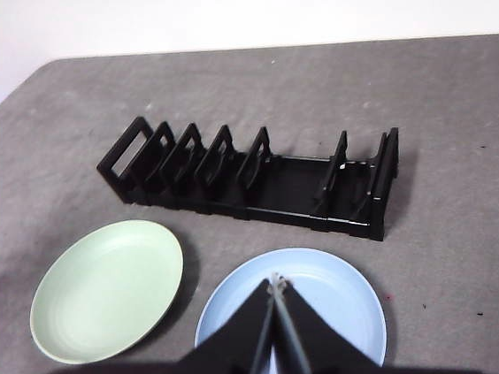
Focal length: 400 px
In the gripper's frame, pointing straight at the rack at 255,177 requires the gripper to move down.
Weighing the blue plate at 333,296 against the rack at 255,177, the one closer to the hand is the blue plate.
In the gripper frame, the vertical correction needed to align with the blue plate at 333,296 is 18.1 cm down.
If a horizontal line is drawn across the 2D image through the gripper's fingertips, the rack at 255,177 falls above it.
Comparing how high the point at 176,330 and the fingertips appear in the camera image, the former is lower.
